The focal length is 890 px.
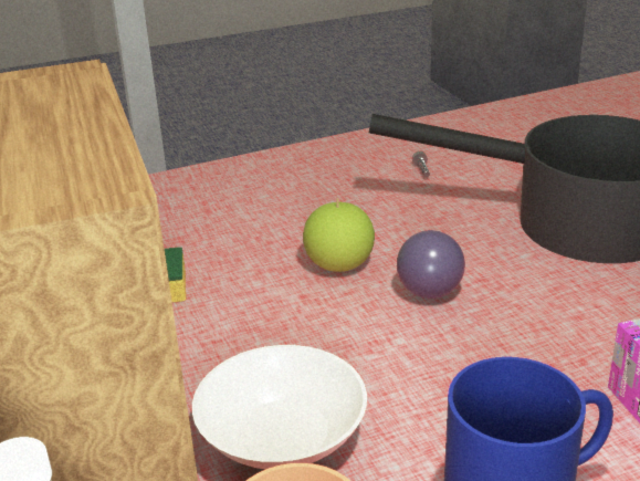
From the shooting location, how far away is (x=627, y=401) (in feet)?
2.403

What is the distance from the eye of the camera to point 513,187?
1.076 metres

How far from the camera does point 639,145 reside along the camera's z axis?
1.009 m

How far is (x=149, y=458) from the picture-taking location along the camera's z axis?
0.555 meters

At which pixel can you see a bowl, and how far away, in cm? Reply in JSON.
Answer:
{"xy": [280, 405], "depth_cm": 75.0}

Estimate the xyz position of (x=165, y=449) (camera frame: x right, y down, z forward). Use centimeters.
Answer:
(-9.6, 13.0, 55.6)

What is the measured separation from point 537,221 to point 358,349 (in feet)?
0.873

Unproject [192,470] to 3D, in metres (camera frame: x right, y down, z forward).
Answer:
(-0.083, 0.150, 0.583)

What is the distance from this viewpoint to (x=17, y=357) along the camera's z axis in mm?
491

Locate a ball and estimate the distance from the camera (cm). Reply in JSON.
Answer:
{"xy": [430, 264], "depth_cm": 84.1}

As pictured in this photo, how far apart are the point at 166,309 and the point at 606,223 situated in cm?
54.6

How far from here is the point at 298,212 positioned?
104.2 centimetres

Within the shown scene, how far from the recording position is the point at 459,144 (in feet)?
3.139

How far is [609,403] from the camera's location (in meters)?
0.633
